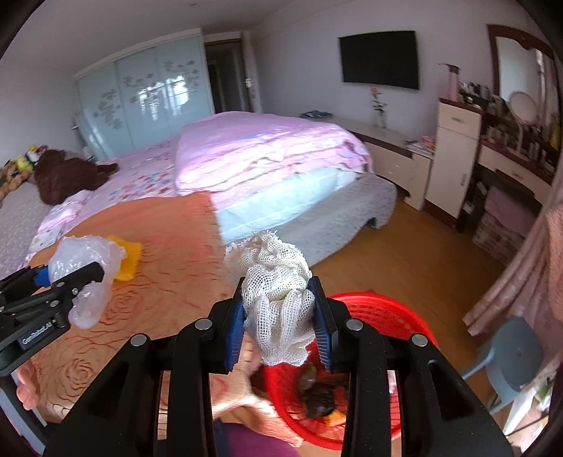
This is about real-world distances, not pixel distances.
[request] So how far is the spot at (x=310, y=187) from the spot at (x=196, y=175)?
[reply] around 46.0 cm
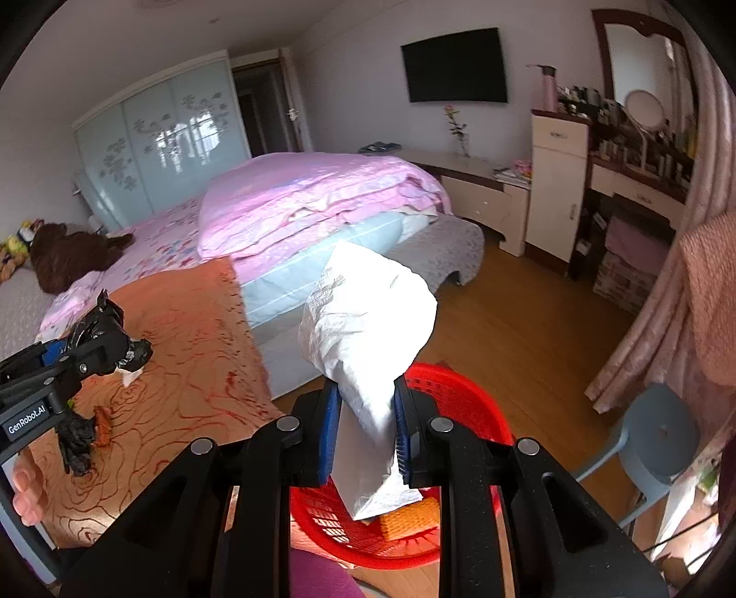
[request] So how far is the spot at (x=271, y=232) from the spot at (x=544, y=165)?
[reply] around 117.4 cm
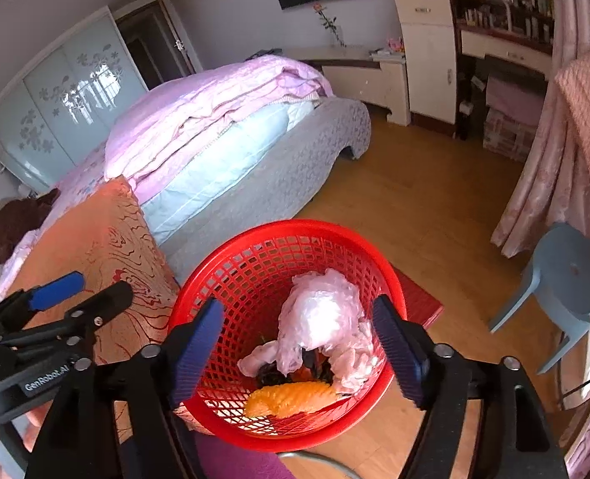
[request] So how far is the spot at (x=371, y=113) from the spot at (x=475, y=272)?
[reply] around 118.5 cm
